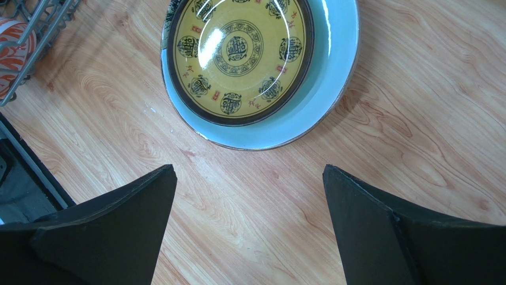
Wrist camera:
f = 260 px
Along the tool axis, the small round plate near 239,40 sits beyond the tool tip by 6 inches.
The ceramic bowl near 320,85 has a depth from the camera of 9 inches.
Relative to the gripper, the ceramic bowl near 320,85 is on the right.
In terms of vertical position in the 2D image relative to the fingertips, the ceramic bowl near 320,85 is further up.
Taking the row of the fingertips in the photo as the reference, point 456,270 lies below it.
